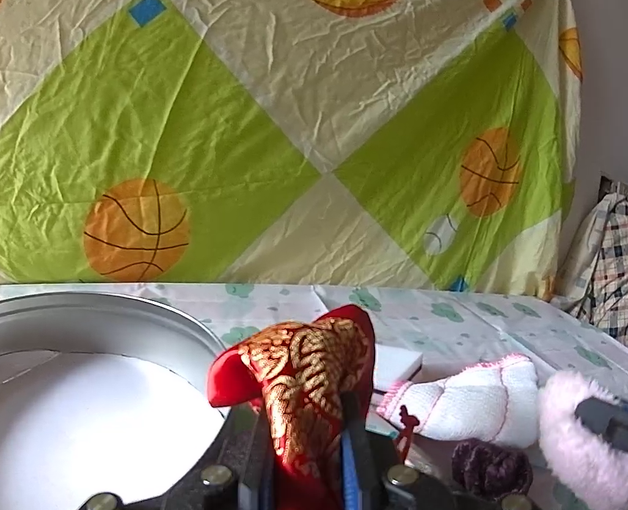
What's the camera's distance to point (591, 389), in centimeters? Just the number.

13.7

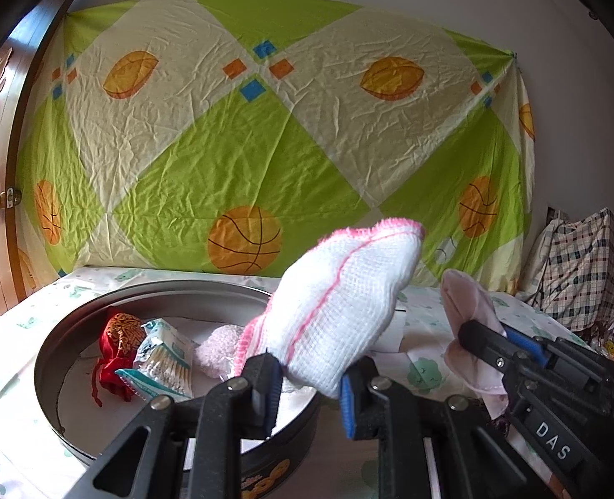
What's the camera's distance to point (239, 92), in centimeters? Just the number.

40.0

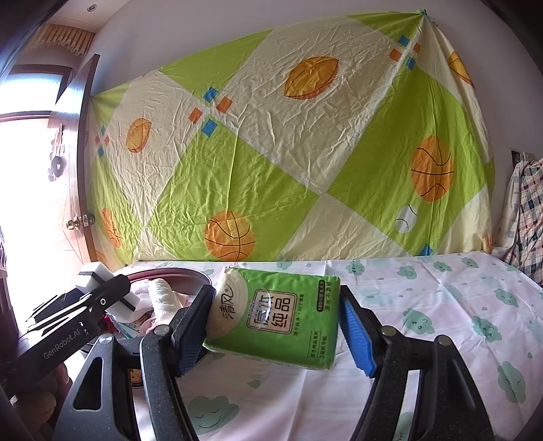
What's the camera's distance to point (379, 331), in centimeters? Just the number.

6.9

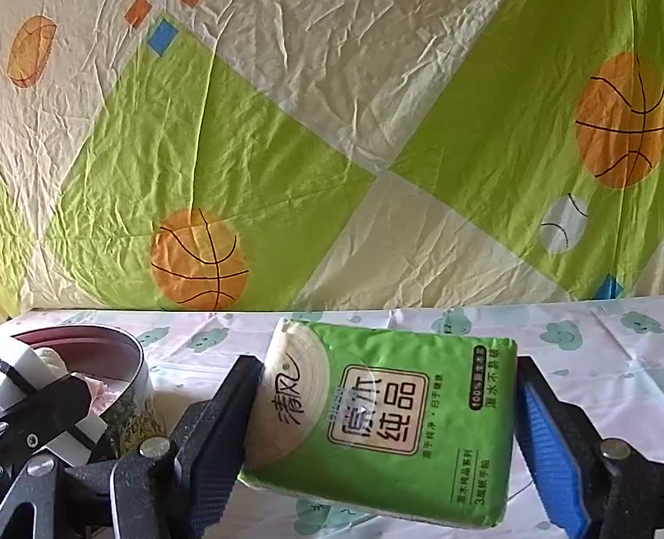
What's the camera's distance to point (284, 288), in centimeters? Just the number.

53.4

